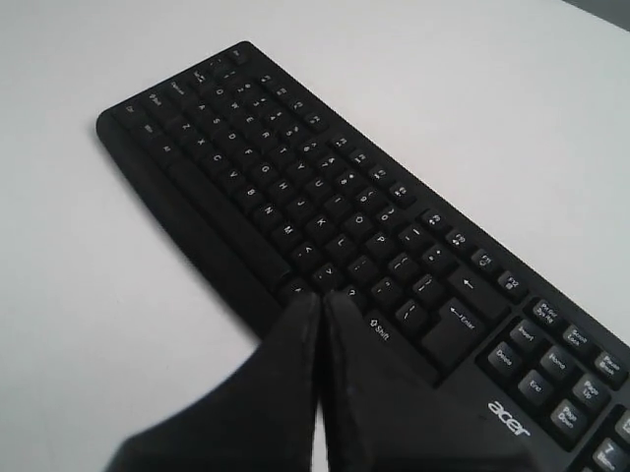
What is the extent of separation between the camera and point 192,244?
296 mm

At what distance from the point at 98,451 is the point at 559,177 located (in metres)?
0.343

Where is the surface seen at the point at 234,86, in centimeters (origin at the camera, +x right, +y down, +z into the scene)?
(-6.0, -9.9, 36.5)

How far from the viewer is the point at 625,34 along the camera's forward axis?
1.527 ft

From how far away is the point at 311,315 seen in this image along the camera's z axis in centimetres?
10.1

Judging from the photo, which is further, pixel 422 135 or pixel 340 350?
pixel 422 135

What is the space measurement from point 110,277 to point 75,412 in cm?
7.7

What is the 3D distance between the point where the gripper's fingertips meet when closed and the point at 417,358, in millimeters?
151

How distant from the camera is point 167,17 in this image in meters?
0.443

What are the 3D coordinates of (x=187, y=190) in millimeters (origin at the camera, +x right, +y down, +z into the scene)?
(-81, -17, 312)

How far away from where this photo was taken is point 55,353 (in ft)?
0.886

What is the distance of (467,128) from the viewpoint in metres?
0.384

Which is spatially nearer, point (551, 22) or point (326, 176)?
point (326, 176)

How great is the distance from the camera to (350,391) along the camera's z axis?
71 mm

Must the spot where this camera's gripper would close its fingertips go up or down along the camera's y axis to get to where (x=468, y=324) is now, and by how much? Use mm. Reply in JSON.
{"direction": "down", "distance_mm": 25}

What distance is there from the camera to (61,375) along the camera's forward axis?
0.264 metres

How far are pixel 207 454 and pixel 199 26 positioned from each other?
0.445m

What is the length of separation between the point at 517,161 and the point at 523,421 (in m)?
0.196

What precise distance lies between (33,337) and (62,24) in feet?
0.956

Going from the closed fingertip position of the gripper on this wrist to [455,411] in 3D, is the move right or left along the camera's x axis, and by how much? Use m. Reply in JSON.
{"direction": "right", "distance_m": 0.017}

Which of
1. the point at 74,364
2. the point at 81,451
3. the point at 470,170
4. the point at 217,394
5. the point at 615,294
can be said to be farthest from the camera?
the point at 470,170

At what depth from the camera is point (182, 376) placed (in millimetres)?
265

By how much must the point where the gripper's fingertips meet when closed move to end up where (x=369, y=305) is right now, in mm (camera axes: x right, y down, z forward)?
(30, 16, 153)

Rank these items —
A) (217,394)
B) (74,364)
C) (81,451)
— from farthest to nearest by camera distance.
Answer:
1. (74,364)
2. (81,451)
3. (217,394)

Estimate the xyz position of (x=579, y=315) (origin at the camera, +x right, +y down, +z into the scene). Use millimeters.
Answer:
(148, 55, 273)

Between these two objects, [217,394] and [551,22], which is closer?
[217,394]

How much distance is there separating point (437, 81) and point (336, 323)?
36.0cm
